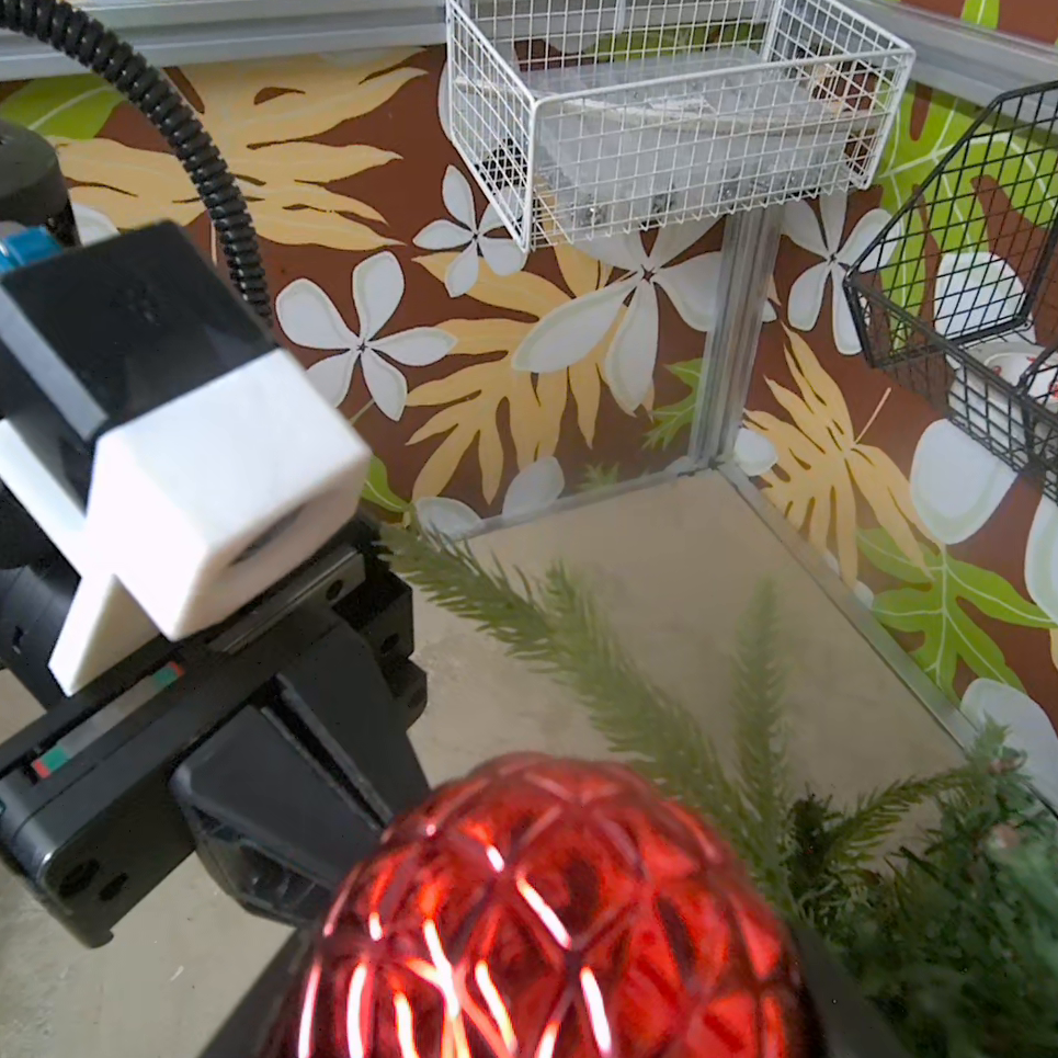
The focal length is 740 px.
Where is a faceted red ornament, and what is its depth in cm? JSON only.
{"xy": [549, 1024], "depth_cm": 6.1}
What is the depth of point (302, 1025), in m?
0.070
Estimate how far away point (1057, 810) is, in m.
0.546
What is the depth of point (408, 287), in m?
0.607
